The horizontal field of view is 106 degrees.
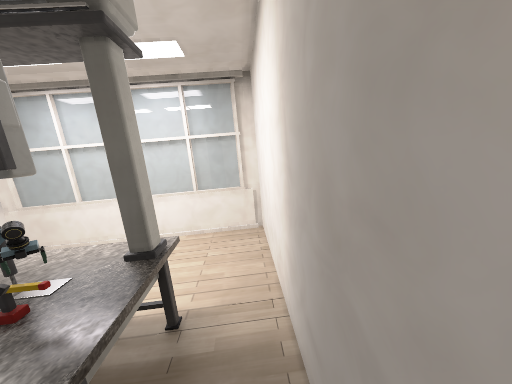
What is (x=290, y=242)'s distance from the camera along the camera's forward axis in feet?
4.914

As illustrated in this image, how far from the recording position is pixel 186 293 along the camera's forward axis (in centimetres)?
229.9

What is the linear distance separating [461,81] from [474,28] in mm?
60

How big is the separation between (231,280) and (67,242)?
3776 mm

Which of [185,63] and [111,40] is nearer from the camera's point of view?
[111,40]

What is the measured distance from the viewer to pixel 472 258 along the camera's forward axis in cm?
27.4

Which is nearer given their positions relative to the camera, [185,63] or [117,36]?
[117,36]

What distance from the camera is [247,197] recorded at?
3.983m

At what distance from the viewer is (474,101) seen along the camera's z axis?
253 mm

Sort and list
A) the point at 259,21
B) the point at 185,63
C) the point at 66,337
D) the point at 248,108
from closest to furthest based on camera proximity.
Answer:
1. the point at 66,337
2. the point at 259,21
3. the point at 185,63
4. the point at 248,108

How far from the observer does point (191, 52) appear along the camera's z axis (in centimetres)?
277.6

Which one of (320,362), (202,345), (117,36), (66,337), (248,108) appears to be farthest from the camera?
(248,108)

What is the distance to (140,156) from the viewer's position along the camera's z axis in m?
1.434

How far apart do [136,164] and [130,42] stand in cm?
82.1

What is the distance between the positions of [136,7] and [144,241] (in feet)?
7.343

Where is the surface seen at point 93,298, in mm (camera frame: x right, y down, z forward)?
(-920, 603, 1090)

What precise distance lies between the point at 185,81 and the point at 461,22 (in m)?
4.038

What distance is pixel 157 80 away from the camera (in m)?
3.432

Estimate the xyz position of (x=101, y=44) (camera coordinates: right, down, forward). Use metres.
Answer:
(-0.951, -0.908, 1.186)

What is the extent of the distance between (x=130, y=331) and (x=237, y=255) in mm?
1545

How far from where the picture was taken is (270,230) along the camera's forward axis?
9.218 ft

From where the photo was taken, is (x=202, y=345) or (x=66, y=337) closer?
(x=66, y=337)

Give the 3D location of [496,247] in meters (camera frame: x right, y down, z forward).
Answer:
(0.307, 0.071, 0.246)
